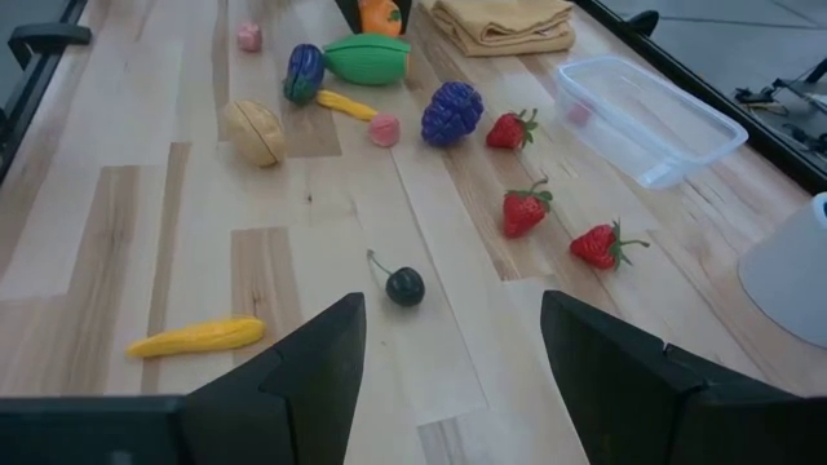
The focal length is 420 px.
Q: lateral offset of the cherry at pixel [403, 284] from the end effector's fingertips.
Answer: Left 1.8 cm.
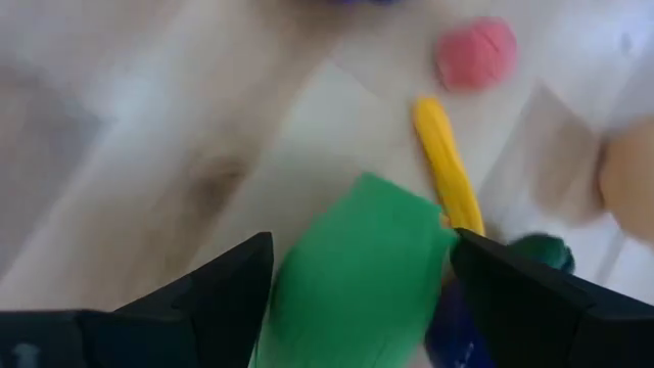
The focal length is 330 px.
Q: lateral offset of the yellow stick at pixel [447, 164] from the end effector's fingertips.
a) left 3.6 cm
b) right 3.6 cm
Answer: b
